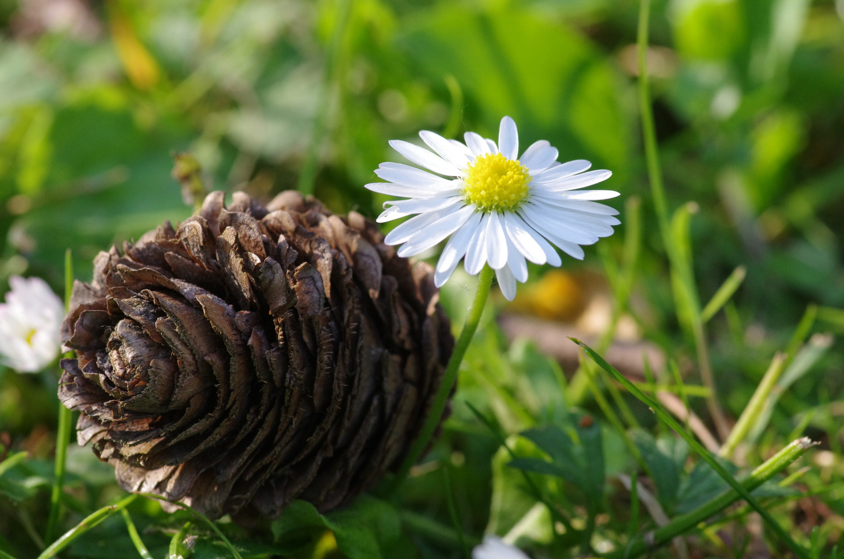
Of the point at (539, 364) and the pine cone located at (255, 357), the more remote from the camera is the point at (539, 364).
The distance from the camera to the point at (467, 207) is 9.3 cm.
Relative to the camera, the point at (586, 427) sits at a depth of 10.6 cm.
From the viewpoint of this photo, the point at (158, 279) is 9.2 cm away.
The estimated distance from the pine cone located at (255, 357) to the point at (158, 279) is 1.1 cm.
